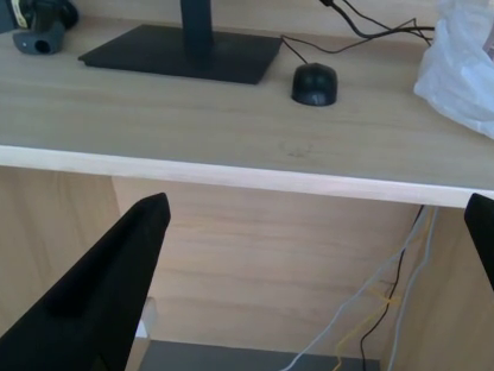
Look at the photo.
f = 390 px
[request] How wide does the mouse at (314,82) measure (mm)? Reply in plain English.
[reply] For the mouse at (314,82), the width is 46 millimetres.
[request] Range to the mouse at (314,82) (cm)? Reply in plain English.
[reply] From the viewpoint of this photo, the mouse at (314,82) is 40.9 centimetres away.
